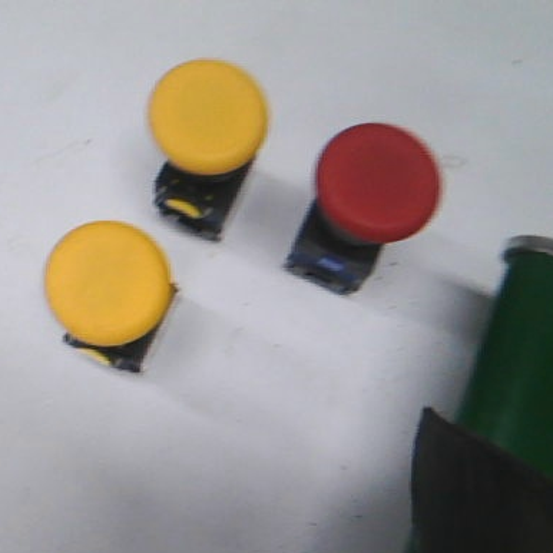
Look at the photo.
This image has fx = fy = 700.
Operator: To decrease the gap between the yellow button near (209,108) and the red button near (377,178) by moving only the yellow button near (209,108), do I sweep it right or left in the image?
A: right B: left
Robot: A
Operator: Suppose the frame were flipped horizontally; would the red button near (377,178) then be rightward of the yellow button near (209,108)?
A: no B: yes
Robot: A
